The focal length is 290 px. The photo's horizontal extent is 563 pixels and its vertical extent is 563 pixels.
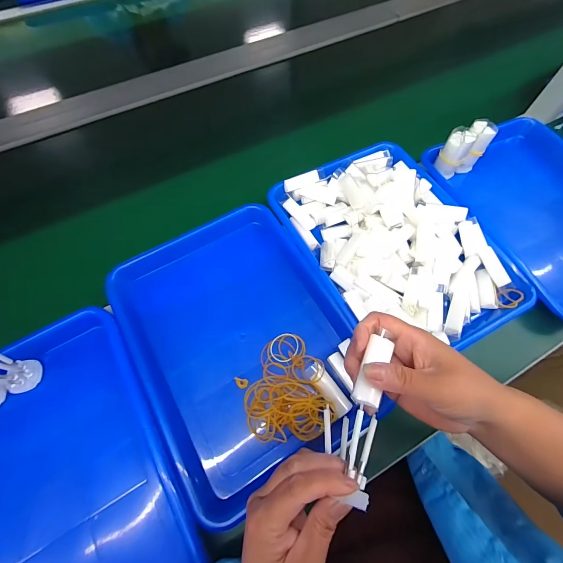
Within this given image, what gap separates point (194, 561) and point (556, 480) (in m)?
0.32

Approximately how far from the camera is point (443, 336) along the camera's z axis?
342 millimetres

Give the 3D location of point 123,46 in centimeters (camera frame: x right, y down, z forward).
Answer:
(-67.3, -100.1, 124.2)

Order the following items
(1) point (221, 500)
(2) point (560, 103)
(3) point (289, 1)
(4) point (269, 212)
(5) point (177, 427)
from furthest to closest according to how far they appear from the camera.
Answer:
(3) point (289, 1)
(2) point (560, 103)
(4) point (269, 212)
(5) point (177, 427)
(1) point (221, 500)

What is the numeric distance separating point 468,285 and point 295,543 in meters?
0.35

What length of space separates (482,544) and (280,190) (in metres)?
0.43

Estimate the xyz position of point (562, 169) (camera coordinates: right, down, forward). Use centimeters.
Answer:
(47.3, -18.9, 49.2)

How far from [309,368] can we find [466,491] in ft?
0.73

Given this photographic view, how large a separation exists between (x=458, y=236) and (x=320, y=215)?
19.5 centimetres

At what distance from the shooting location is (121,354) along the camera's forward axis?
0.34 metres

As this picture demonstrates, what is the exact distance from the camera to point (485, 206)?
59.4 cm

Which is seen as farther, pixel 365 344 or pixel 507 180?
pixel 507 180

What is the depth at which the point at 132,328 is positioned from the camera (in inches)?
14.39

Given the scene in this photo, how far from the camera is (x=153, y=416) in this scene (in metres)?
0.32

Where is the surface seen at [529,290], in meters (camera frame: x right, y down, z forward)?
(0.322, 0.012, 0.379)

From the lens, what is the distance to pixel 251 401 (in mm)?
343

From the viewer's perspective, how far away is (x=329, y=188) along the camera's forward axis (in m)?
0.44

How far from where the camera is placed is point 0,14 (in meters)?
0.74

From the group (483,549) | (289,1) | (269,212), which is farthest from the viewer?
(289,1)

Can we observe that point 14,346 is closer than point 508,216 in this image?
Yes

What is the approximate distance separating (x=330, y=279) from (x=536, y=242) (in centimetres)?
44.6

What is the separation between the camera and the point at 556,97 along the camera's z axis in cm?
50.9

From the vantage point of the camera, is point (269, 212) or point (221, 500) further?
point (269, 212)
